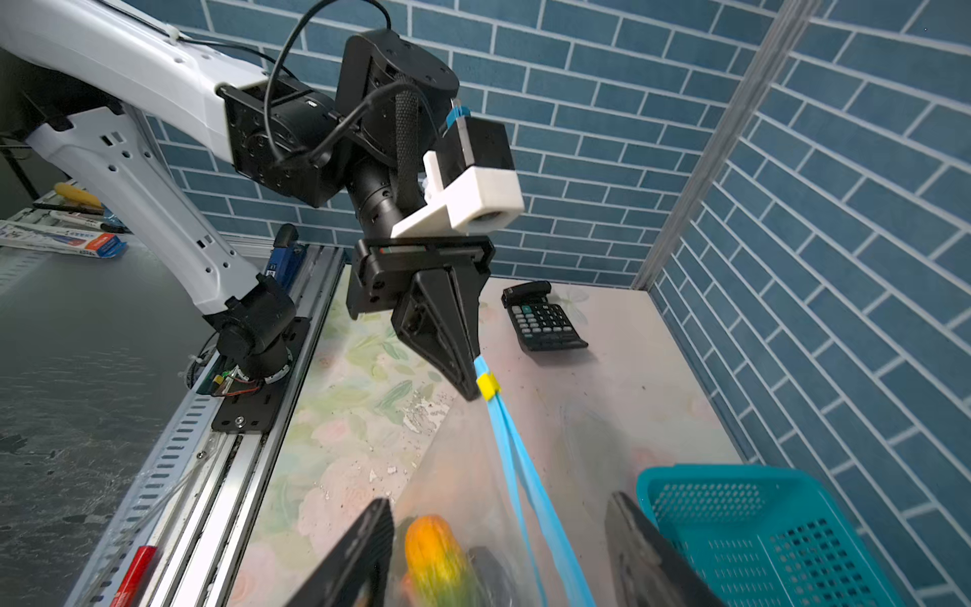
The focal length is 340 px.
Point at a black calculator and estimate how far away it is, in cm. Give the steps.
Pixel: (544, 320)
Endpoints: (527, 282), (556, 350)
Apparent span = sqrt((556 - 527)^2 + (350 - 282)^2) = 74 px
Physical span ≈ 15.2 cm
Distance from the camera = focal length * physical span / apparent span = 340 * 15.2 / 74 = 69.8 cm
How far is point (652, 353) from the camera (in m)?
0.703
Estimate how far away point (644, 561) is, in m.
0.070
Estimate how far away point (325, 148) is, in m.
0.225
